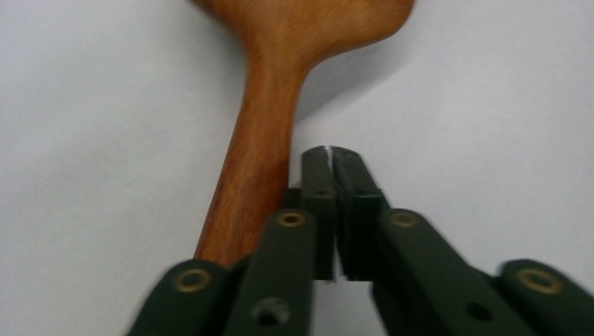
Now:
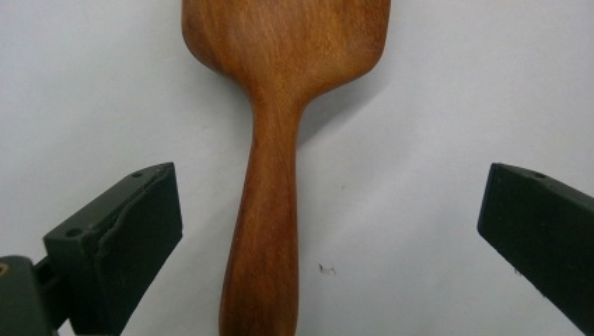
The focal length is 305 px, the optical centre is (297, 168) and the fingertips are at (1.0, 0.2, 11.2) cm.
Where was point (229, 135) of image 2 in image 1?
[218, 100]
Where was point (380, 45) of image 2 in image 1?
[411, 1]
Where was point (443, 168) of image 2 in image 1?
[466, 163]
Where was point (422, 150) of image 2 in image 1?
[443, 139]
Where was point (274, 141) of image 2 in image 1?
[268, 104]
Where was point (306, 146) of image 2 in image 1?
[306, 121]
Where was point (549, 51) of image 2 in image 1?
out of view
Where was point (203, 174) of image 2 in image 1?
[183, 142]
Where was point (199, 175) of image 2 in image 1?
[178, 143]
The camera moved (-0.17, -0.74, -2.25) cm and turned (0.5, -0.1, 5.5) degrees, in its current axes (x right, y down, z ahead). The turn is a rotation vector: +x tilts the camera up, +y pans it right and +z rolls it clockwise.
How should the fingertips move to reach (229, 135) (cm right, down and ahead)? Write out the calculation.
Same point in image 1: (218, 100)
Lens distortion: small
Without the rotation = (218, 100) rotated by (-0.5, 0.1, -5.5) degrees = (213, 111)
Parallax in y = 111 - 135 = -24 px
Pixels from centre = 111 - 168 = -57 px
Depth = (focal length · move down - pixels from centre · move ahead) / parallax = (305 · (-0.74) - (-57) · (-2.25)) / (-24) = (-225.7 - 128.25) / (-24) = -353.95 / (-24) = 14.7 cm
Right of the camera = (x - centre x) · depth / focal length = (229 - 297) · 14.7 / 305 = -3.3 cm
Down from the camera = (y - centre y) · depth / focal length = (135 - 168) · 14.7 / 305 = -1.6 cm
Offset = (right, down, depth) - fingertips = (-3.3, -1.6, 14.7) - (1.0, 0.2, 11.2) = (-4.3, -1.8, 3.5) cm
If I closed now, would that point be between the fingertips? no
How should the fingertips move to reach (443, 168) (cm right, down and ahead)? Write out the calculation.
Same point in image 1: (466, 163)
Lens distortion: small
Without the rotation = (466, 163) rotated by (-0.5, 0.1, -5.5) degrees = (466, 149)
Parallax in x = 466 - 443 = 23 px
Pixels from centre = 466 - 297 = 169 px
Depth = (focal length · move right - pixels from centre · move ahead) / parallax = (305 · (-0.17) - 169 · (-2.25)) / 23 = (-51.85 - (-380.25)) / 23 = 328.4 / 23 = 14.3 cm
Right of the camera = (x - centre x) · depth / focal length = (443 - 297) · 14.3 / 305 = 6.8 cm
Down from the camera = (y - centre y) · depth / focal length = (168 - 168) · 14.3 / 305 = 0.0 cm
Offset = (right, down, depth) - fingertips = (6.8, 0.0, 14.3) - (1.0, 0.2, 11.2) = (5.8, -0.2, 3.1) cm
If I closed now, would that point be between the fingertips? no
